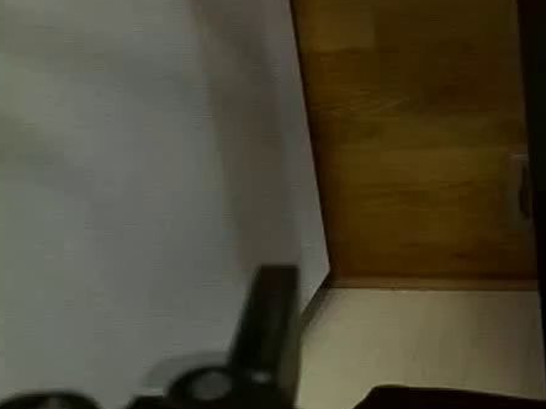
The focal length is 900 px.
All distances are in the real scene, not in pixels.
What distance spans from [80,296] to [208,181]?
0.993 feet

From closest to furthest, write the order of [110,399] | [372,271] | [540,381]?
1. [110,399]
2. [540,381]
3. [372,271]

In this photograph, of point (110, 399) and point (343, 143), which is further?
point (343, 143)

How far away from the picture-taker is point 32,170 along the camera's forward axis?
2.719ft

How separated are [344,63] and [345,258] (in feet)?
1.16

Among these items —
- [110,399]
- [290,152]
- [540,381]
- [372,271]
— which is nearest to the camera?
[110,399]

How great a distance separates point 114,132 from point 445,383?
0.60 m

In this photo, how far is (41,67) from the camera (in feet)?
2.77

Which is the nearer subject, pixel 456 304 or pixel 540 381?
pixel 540 381

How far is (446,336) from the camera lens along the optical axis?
1369 mm

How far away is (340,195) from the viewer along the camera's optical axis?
1543 millimetres

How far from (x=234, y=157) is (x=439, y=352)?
1.402 feet

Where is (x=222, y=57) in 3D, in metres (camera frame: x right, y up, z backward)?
(-0.064, 0.192, -1.188)

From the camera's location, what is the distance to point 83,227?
0.90 m

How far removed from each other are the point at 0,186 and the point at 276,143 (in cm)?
61.0

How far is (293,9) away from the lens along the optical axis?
143.2cm

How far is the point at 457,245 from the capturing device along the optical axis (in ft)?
4.94

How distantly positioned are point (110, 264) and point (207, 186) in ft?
0.77

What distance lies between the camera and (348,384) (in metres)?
1.30

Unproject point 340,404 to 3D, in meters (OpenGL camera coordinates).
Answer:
(0.096, -0.280, -1.259)

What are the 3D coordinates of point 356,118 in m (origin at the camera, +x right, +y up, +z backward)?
(0.139, 0.140, -1.473)

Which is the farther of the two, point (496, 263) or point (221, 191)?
point (496, 263)

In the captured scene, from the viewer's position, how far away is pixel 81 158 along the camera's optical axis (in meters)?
0.90
